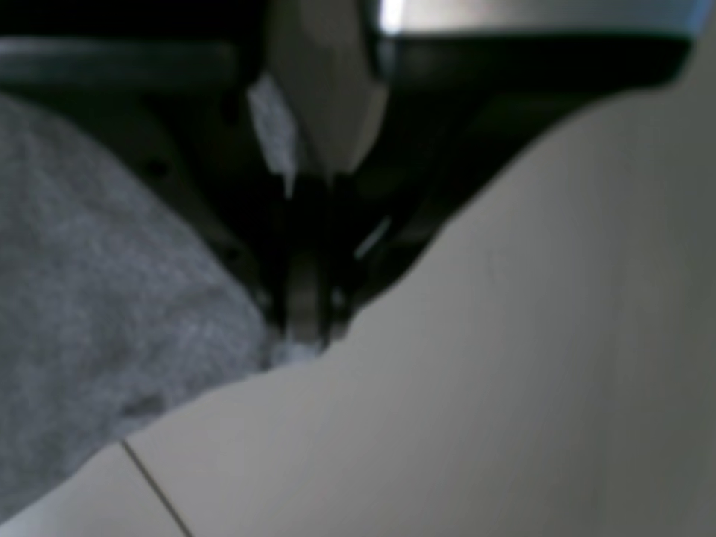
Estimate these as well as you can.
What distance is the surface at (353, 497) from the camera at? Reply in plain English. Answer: The range from the camera to the surface at (353, 497) is 16.9 centimeters.
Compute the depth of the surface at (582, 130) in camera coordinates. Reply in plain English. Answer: Measured from the camera, the surface at (582, 130) is 17.2 centimeters away.
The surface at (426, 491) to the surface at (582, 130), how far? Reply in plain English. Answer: From the surface at (426, 491) to the surface at (582, 130) it is 16.5 centimeters.
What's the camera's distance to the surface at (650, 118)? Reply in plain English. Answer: The camera is separated from the surface at (650, 118) by 17.9 centimeters.
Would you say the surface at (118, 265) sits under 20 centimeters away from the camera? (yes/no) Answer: yes
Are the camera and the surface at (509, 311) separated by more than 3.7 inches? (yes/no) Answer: yes
